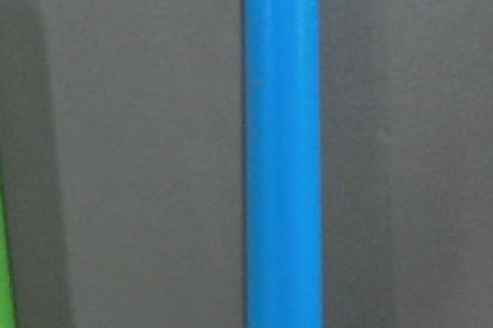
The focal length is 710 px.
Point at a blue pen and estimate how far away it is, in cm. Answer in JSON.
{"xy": [285, 163], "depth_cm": 13.8}
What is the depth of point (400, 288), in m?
0.153
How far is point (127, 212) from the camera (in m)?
0.161
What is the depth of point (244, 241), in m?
0.158
